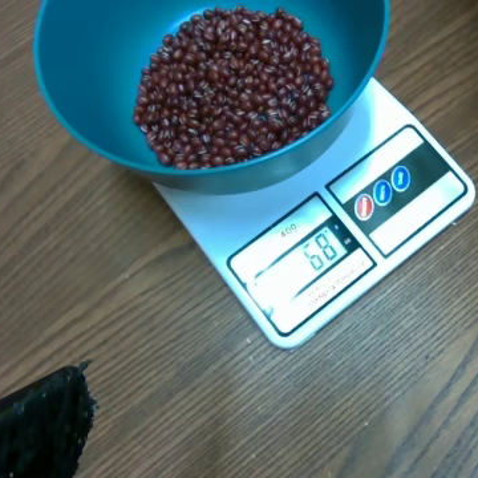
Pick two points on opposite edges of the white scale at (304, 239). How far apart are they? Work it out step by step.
True size: about 15.1 cm
Edge pixels: (219, 273), (418, 123)
Size in the image = sqrt((418 - 219)^2 + (273 - 123)^2) = 249 px
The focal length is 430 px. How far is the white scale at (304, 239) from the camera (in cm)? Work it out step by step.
Distance = focal length * true size / size in the image = 430 * 15.1 / 249 = 26.1 cm
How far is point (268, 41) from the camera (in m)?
0.260
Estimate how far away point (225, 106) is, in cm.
24.9
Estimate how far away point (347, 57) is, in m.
0.246
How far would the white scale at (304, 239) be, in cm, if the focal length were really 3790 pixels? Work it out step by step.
Distance = focal length * true size / size in the image = 3790 * 15.1 / 249 = 229.8 cm
